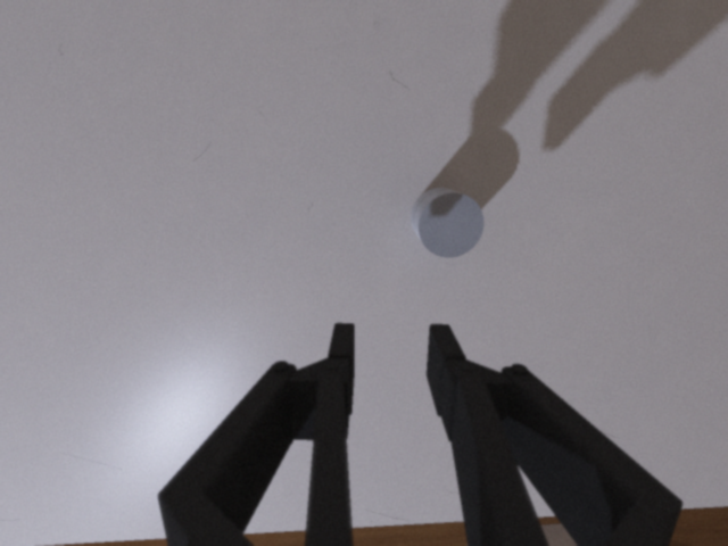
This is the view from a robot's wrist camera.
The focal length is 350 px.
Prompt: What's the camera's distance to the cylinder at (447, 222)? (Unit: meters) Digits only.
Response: 0.178

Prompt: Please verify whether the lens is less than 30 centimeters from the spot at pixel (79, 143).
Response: Yes

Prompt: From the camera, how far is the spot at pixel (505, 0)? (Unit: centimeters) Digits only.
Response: 17.4

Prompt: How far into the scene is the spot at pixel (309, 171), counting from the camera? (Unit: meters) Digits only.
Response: 0.200

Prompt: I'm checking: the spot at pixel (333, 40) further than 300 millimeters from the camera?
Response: No

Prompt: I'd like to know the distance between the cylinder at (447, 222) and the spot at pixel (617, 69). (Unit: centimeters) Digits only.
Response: 12.2

